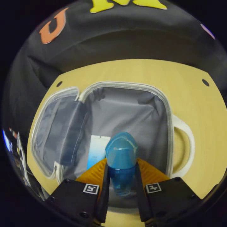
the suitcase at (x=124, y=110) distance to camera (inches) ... 11.3
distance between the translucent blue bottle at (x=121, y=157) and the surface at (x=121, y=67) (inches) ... 18.1
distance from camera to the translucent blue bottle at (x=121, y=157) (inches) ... 3.8
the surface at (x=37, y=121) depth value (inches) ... 13.0
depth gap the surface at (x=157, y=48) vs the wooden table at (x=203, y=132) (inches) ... 7.8
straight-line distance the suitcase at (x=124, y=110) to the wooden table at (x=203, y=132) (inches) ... 10.0
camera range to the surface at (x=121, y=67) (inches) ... 17.5
